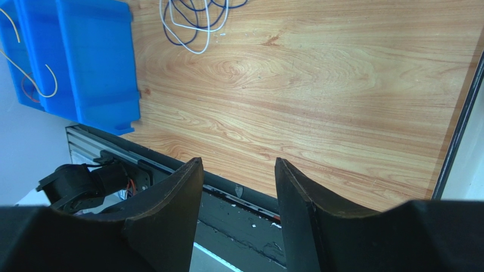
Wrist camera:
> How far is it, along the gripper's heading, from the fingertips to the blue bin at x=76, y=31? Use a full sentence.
Counting only the direction the gripper points, the blue bin at x=76, y=31 is ahead of the jaw tips by 26.4 centimetres.
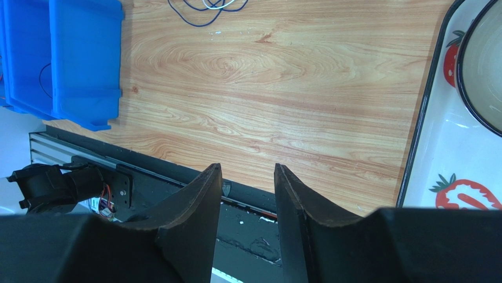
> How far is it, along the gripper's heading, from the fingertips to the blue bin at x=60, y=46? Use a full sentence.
Counting only the direction the gripper points, the blue bin at x=60, y=46 is ahead of the jaw tips by 25.5 centimetres.
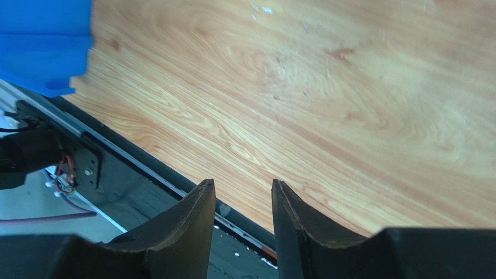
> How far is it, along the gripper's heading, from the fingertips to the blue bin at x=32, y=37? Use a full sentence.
Counting only the direction the gripper points, the blue bin at x=32, y=37 is ahead of the jaw tips by 19.1 centimetres.
